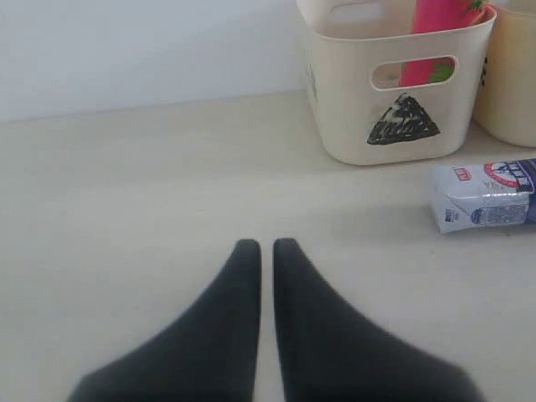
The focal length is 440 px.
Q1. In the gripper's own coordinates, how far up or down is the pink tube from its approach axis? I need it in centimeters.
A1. 6.4 centimetres up

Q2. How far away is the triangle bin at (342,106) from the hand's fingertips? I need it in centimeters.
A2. 34.5 centimetres

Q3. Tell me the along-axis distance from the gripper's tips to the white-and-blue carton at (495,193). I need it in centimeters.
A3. 22.1 centimetres

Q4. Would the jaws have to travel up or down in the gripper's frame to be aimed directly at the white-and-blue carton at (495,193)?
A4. down

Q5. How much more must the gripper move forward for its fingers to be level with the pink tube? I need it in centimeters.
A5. 33.8 centimetres

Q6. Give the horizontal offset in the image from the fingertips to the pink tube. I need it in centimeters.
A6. 16.2 centimetres to the right

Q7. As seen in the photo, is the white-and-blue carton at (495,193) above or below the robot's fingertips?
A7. above

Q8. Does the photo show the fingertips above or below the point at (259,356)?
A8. above

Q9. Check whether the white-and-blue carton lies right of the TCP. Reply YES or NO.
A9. YES

